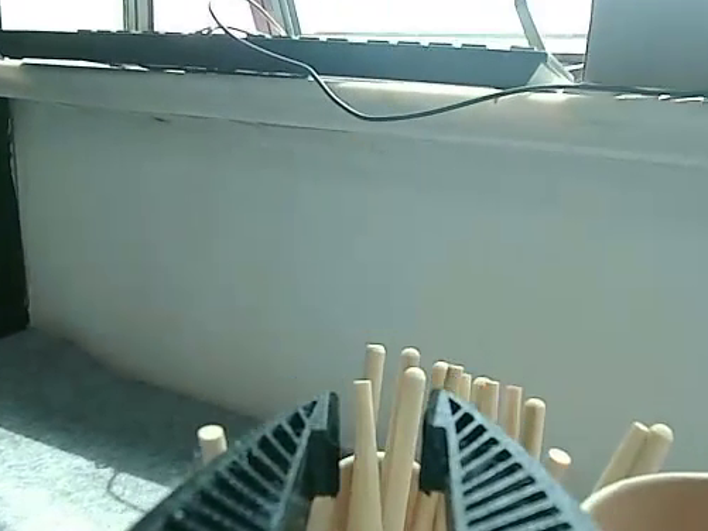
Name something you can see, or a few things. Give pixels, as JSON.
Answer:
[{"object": "chopstick tops", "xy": [394, 415]}]

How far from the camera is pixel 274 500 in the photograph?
0.096 meters

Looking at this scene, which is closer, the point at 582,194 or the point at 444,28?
the point at 582,194

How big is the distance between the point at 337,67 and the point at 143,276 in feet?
0.923

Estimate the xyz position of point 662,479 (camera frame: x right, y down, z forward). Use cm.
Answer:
(7.2, 5.0, 14.4)

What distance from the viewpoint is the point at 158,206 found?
547 mm

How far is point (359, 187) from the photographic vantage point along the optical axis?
0.440 metres

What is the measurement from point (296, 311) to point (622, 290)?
0.240m

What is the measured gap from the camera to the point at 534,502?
0.092m

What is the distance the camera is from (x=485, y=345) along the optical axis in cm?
41.3

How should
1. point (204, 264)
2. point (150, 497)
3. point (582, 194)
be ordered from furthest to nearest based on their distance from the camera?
point (204, 264), point (150, 497), point (582, 194)

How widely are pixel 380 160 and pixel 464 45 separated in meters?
0.093

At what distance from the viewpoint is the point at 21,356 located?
0.634 m

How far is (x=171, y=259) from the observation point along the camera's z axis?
0.552 meters

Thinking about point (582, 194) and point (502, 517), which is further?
point (582, 194)

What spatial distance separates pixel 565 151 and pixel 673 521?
0.230 m

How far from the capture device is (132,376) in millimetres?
600

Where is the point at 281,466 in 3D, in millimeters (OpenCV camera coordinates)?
(-12, 34, 106)
